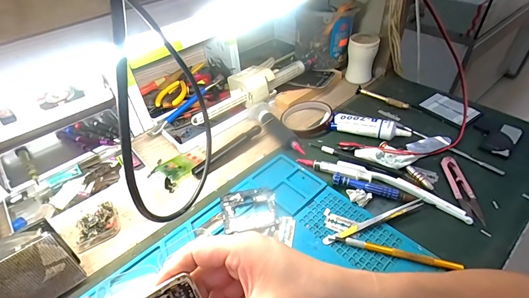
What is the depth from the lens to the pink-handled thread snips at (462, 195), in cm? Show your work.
Opposite edges: (445, 156), (484, 226)
True size across the line of sight ≈ 10.4 cm
Size in pixels = √((484 - 445)² + (226 - 156)²) = 80 px
Focal length ≈ 300 px
Distance = focal length · true size / size in pixels = 300 · 10.4 / 80 = 39.0 cm
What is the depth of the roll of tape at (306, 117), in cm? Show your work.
Opposite edges: (280, 117), (332, 117)
True size across the line of sight ≈ 8.9 cm
Size in pixels = 332 - 280 = 52 px
Distance = focal length · true size / size in pixels = 300 · 8.9 / 52 = 51.3 cm
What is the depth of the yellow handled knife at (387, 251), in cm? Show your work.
Opposite edges: (327, 237), (464, 269)
True size across the line of sight ≈ 15.2 cm
Size in pixels = √((464 - 327)² + (269 - 237)²) = 141 px
Distance = focal length · true size / size in pixels = 300 · 15.2 / 141 = 32.3 cm
